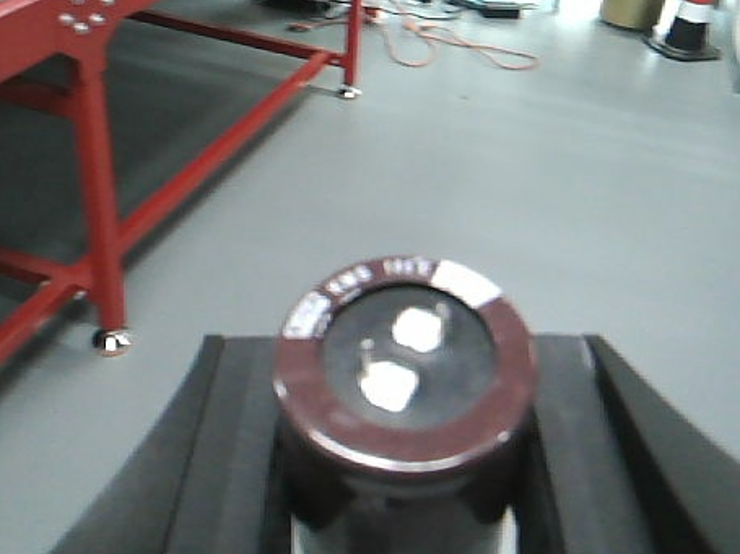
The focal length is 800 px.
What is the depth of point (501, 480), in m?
0.10
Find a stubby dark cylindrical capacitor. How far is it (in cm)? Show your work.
Location: (407, 363)
Edges: (283, 424), (526, 424)
Apparent span = 526 − 283 = 243 px
Real span ≈ 2.8 cm
Depth = focal length × real span ÷ apparent span = 800 × 2.8 ÷ 243 = 9.2 cm
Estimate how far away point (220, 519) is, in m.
0.08
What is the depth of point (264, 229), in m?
2.07
